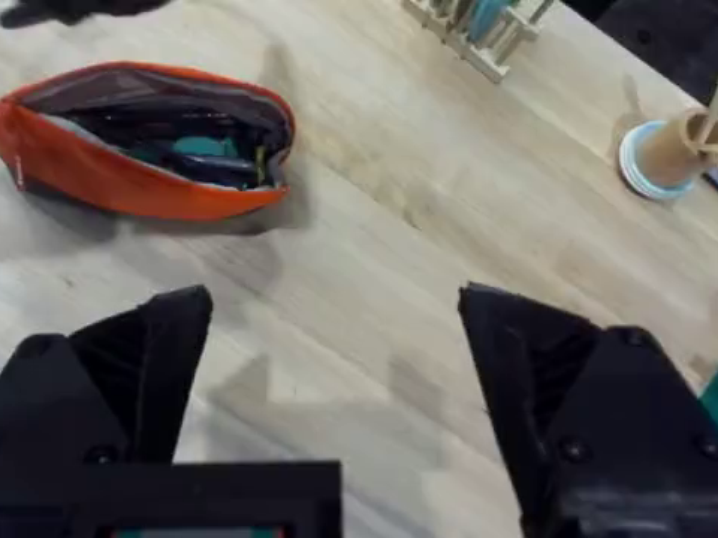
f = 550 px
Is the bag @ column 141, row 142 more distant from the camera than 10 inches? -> Yes.
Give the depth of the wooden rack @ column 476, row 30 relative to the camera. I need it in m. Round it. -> The wooden rack @ column 476, row 30 sits about 0.51 metres away.
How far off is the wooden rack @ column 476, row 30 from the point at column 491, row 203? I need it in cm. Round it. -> It comes to 16 centimetres.
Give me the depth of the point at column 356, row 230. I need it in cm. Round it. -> Close to 50 centimetres.
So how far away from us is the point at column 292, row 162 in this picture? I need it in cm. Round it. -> It's 49 centimetres away.
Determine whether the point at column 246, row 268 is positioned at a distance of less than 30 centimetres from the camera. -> No.
